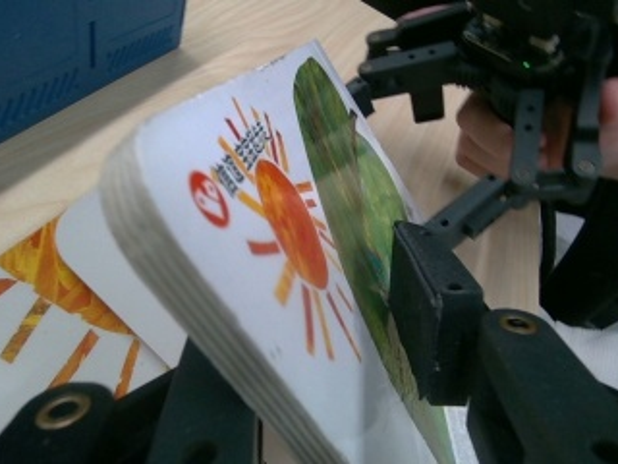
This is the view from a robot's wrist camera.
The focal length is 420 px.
Query: Is distance camera to the book at (265, 223) smaller than 20 centimeters?
Result: Yes.
Query: which of the point at (479, 198) and the point at (371, 267) does the camera see from farther away
Result: The point at (479, 198).
Query: In terms of depth, which comes first from the camera: the point at (84, 93) or the point at (611, 362)?
Result: The point at (84, 93).
